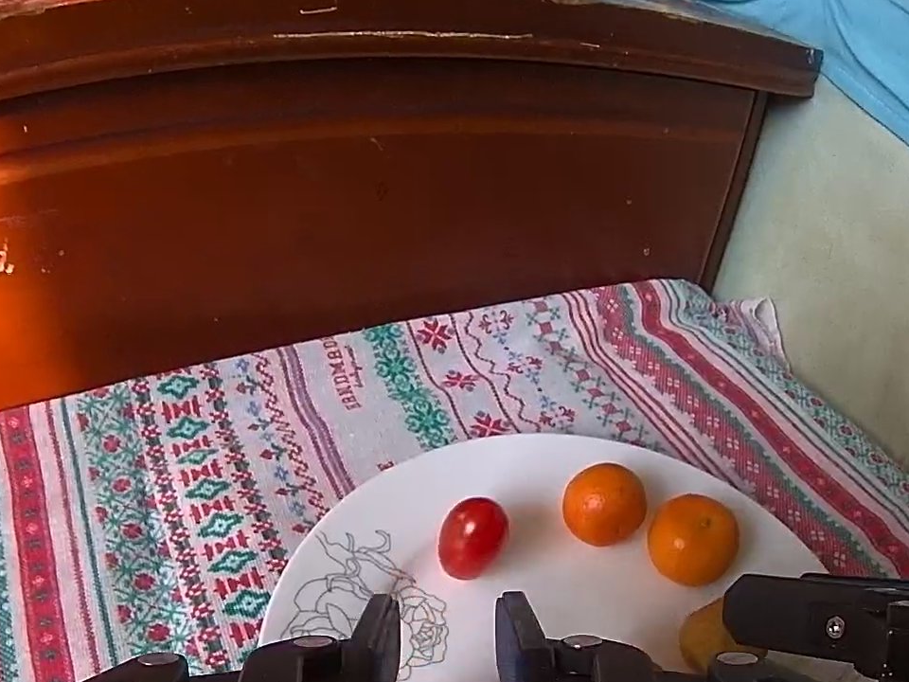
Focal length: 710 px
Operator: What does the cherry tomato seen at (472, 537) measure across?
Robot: Approximately 21mm.
